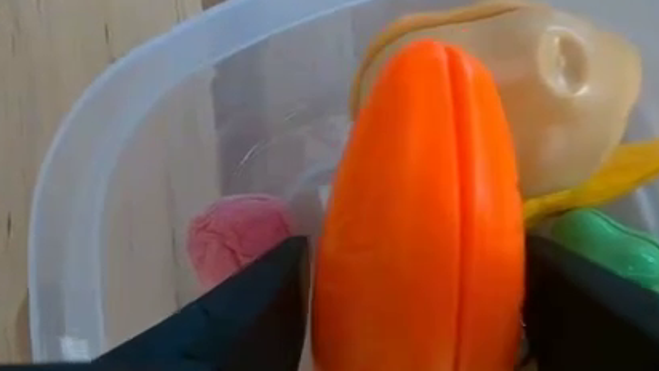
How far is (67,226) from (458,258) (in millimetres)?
148

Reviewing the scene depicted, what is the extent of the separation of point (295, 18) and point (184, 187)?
64 millimetres

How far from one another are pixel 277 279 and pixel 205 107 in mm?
97

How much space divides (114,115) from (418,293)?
13.3cm

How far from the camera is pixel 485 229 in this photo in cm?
7.8

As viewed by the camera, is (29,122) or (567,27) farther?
(29,122)

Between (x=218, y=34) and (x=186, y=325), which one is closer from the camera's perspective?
(x=186, y=325)

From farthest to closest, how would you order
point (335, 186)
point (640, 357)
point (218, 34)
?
point (218, 34) → point (335, 186) → point (640, 357)

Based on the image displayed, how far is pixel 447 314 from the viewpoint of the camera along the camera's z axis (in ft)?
0.253

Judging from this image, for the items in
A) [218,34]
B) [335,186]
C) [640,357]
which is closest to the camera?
[640,357]

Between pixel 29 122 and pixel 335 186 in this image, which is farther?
pixel 29 122

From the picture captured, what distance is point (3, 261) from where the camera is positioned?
0.611 ft

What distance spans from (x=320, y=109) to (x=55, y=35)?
98 mm

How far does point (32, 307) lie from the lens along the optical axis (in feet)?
0.602

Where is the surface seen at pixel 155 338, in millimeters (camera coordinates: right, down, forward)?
(-21, 19, 65)

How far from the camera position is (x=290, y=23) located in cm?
15.8

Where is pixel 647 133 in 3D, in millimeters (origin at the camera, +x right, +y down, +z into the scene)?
(87, -14, 135)

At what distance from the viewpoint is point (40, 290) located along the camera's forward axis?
0.183 metres

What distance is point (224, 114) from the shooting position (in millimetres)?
164

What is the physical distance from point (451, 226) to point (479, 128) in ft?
0.054

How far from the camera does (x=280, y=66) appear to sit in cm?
15.9

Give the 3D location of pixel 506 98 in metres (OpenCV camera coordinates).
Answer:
(0.032, -0.016, 0.091)

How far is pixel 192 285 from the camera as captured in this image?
169 millimetres
